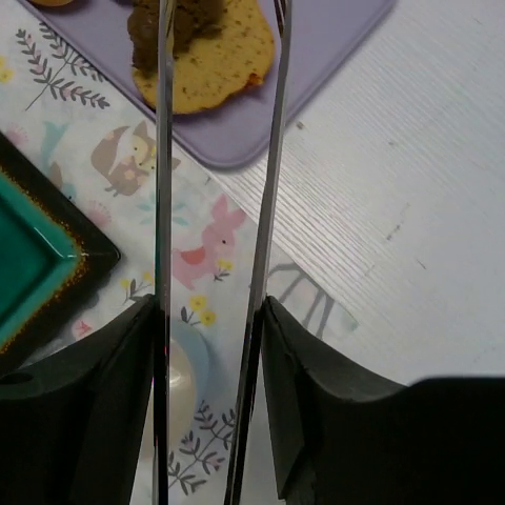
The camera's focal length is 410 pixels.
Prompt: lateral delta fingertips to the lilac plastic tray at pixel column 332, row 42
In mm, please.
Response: right: 89

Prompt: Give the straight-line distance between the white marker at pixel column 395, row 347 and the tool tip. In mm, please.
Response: No white marker in this image

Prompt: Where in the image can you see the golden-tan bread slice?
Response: column 206, row 63

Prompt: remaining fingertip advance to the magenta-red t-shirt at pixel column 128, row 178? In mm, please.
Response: No magenta-red t-shirt in view

